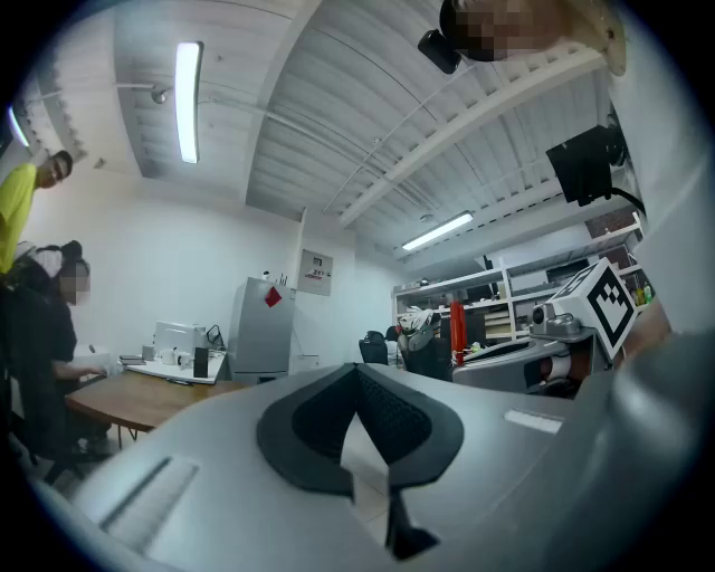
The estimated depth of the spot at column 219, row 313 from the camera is one hundred sixty-four centimetres.
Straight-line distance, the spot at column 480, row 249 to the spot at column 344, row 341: two hundred ninety-seven centimetres.
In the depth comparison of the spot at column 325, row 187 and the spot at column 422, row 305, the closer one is the spot at column 325, row 187.
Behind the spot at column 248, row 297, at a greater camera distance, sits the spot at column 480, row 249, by one hundred forty-four centimetres.
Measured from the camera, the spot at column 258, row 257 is two hundred four centimetres away.
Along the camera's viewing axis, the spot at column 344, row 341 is two hundred thirty-one centimetres out.
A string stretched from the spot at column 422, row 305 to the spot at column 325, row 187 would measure two hundred eighty-five centimetres.
